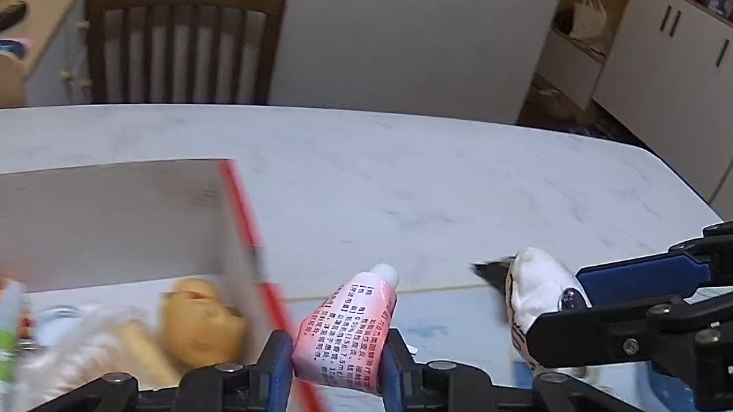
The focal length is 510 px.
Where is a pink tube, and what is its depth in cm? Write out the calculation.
Position in the image: (341, 339)
Edges: (310, 315), (387, 331)
Apparent size = √((387 − 310)² + (331 − 315)²) = 79 px
Physical size ≈ 2.4 cm
Depth = focal length × physical size / apparent size = 510 × 2.4 / 79 = 15.5 cm
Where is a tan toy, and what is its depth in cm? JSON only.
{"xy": [204, 331], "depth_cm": 28.8}
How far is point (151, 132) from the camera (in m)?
0.538
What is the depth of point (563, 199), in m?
0.584
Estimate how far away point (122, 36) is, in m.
1.031
